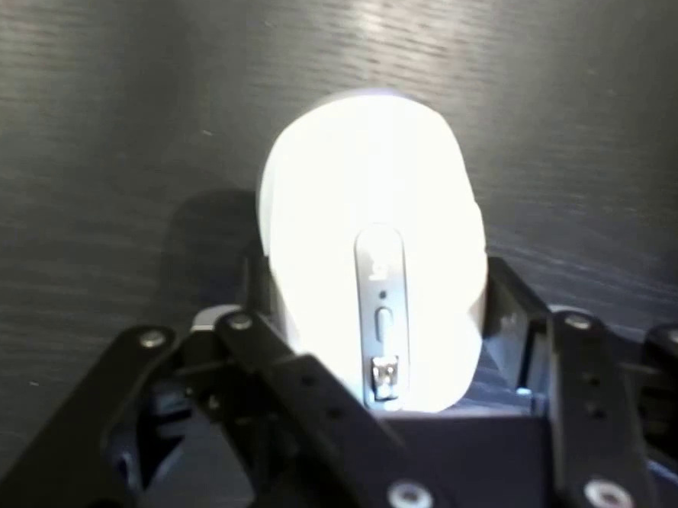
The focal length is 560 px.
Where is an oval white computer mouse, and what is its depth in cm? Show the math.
Pixel: (373, 244)
Edge pixels: (268, 261), (485, 244)
Size in pixels = √((485 - 268)² + (261 - 244)²) = 218 px
True size ≈ 6.0 cm
Depth = focal length × true size / size in pixels = 560 × 6.0 / 218 = 15.4 cm
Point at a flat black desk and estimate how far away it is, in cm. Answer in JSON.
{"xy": [11, 157], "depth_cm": 22.8}
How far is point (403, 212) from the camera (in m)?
0.16
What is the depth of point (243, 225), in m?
0.24
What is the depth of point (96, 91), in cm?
23.0
